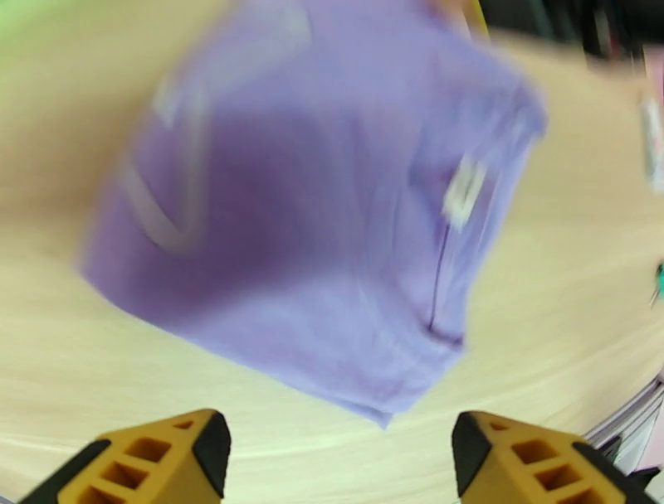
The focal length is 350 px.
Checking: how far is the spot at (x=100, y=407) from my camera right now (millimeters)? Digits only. 164
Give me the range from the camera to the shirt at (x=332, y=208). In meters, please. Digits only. 0.192
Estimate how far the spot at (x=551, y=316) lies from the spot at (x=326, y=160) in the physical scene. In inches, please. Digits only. 8.5
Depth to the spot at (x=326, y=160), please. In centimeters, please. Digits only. 19.0
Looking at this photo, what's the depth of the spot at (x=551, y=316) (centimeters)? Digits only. 24.3
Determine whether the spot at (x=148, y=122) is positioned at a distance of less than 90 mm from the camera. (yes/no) no
